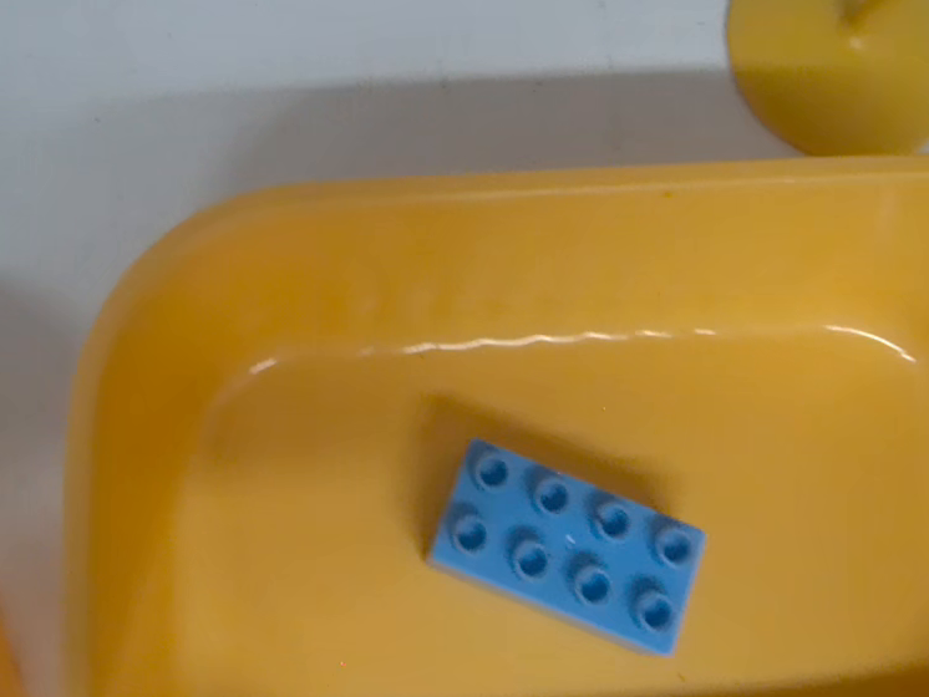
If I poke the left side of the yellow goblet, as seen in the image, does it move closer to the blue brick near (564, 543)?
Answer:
No.
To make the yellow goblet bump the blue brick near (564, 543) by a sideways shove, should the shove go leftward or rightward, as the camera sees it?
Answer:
Leftward.
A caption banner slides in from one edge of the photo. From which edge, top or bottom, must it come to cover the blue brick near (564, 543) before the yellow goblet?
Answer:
Bottom.
